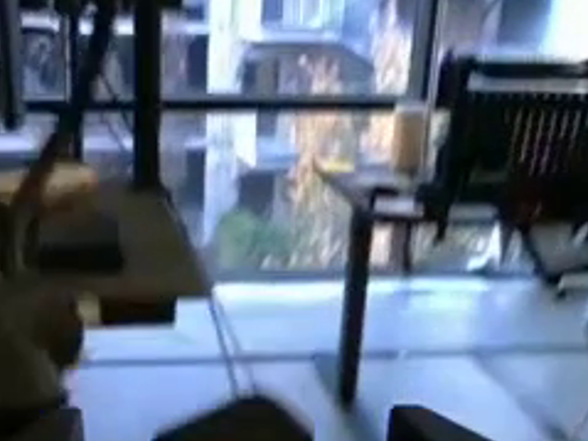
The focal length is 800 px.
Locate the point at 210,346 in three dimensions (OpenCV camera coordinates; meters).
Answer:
(-0.335, 0.498, 3.130)

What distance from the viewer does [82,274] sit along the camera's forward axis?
0.948 meters

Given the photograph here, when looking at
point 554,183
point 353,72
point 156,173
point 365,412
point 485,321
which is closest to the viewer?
point 156,173

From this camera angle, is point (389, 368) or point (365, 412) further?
point (389, 368)

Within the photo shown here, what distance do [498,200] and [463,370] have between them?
38.78 inches

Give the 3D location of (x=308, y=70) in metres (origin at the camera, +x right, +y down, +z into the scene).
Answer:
(0.052, -0.692, 3.868)

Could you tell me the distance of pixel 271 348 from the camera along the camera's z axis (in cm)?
312.6

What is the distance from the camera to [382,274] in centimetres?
395.5

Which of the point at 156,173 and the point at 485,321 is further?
the point at 485,321

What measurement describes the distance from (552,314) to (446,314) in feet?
1.588

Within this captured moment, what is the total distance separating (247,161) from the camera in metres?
3.823

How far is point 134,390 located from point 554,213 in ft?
4.810

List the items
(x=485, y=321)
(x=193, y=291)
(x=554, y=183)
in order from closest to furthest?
(x=193, y=291), (x=554, y=183), (x=485, y=321)

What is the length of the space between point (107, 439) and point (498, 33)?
2740mm

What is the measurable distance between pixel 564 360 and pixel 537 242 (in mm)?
635

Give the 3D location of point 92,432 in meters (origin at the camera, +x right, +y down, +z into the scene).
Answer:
(-0.644, 0.675, 2.444)

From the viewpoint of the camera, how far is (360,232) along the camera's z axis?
2.489m

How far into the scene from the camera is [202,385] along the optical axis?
2801 mm

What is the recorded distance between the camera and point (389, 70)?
396.5cm

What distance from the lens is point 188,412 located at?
2.561 metres

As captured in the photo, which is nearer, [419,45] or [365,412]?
[365,412]

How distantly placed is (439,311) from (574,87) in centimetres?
153.7

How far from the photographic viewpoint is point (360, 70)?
12.890ft
